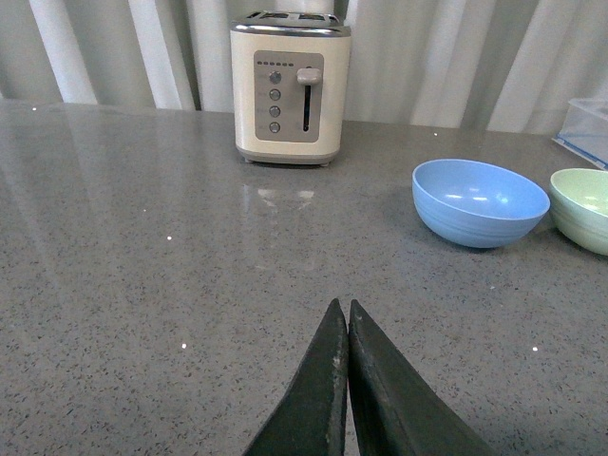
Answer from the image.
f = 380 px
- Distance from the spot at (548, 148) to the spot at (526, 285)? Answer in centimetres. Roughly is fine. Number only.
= 45
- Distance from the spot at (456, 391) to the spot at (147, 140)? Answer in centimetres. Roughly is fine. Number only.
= 57
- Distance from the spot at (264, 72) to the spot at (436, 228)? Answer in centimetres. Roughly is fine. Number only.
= 27
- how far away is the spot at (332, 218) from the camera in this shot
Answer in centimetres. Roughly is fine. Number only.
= 43
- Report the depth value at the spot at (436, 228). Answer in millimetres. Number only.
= 375
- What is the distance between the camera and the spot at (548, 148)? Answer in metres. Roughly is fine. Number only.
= 0.67
